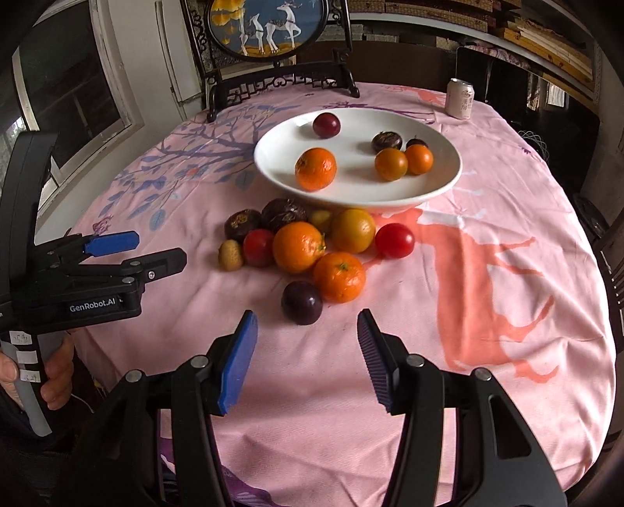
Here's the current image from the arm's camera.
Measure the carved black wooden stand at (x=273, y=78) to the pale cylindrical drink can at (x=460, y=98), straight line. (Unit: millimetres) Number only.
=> 466
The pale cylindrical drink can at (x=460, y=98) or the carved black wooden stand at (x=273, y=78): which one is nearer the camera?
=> pale cylindrical drink can
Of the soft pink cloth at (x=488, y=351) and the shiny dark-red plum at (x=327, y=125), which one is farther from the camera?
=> shiny dark-red plum
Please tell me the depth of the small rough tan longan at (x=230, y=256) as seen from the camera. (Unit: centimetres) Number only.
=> 19.3
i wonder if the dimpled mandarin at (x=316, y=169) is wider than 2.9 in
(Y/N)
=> N
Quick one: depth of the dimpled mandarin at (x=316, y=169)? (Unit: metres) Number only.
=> 0.221
